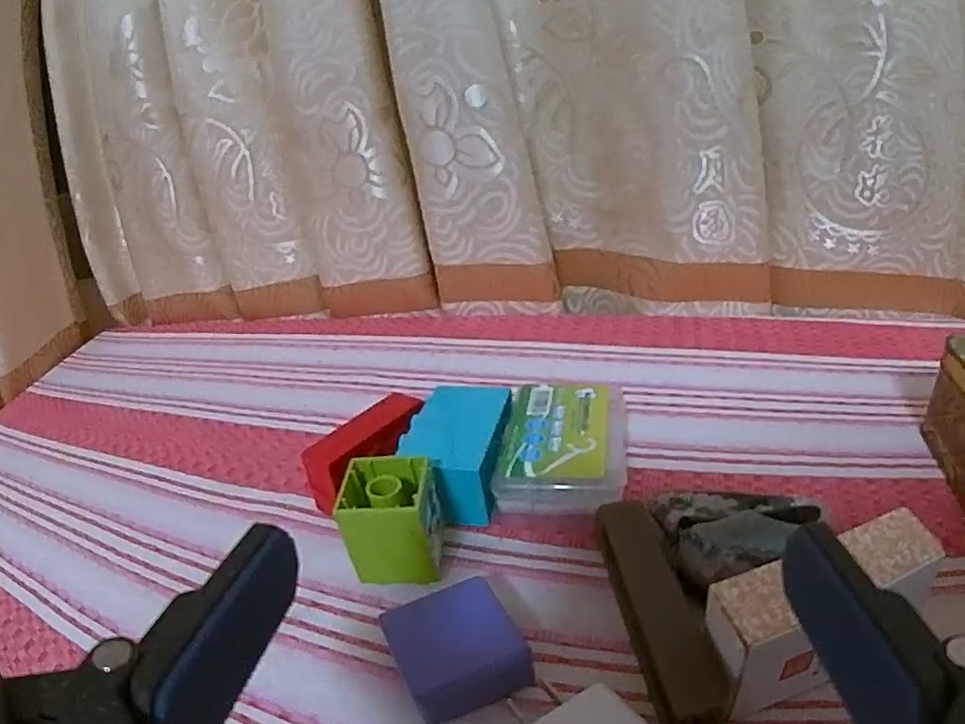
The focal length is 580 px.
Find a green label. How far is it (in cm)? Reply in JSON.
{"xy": [557, 426], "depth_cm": 25.4}
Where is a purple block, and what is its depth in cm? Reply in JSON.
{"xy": [461, 654], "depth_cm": 16.0}
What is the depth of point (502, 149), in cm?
36.1
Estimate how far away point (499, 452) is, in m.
0.245
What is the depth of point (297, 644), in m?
0.183
